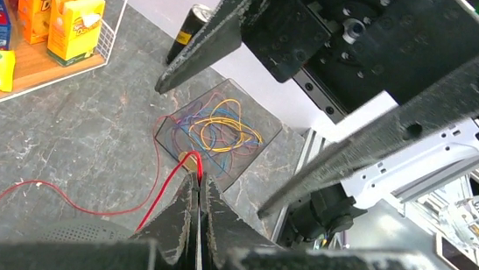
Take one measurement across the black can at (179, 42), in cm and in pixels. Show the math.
True size ≈ 14.9 cm
Edge pixels: (166, 63), (204, 6)
Size in the image = √((204 - 166)² + (63 - 6)²) = 69 px
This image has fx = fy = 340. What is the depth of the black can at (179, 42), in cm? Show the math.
Distance = focal length × true size / size in the image = 340 × 14.9 / 69 = 73.4 cm
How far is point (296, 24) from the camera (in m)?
0.197
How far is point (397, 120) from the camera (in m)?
0.155
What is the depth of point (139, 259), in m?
0.034
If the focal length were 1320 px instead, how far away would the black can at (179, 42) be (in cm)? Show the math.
Distance = focal length × true size / size in the image = 1320 × 14.9 / 69 = 285.0 cm
